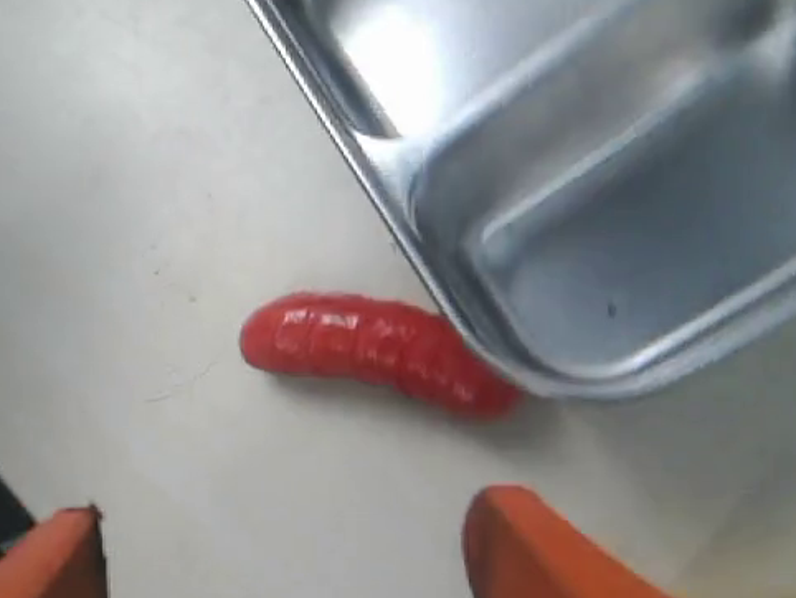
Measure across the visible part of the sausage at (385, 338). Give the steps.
Actual span ≈ 2.7 cm
Endpoints: (375, 384), (395, 301)
Span in the image = √((395 - 375)² + (384 - 301)²) = 85 px
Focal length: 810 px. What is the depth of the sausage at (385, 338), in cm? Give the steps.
Distance from the camera = focal length · actual span / span in the image = 810 · 2.7 / 85 = 25.7 cm
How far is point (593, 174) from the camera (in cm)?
26.2
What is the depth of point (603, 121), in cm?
26.3
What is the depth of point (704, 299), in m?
0.243
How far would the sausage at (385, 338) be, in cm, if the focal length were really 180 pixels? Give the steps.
Distance from the camera = focal length · actual span / span in the image = 180 · 2.7 / 85 = 5.7 cm
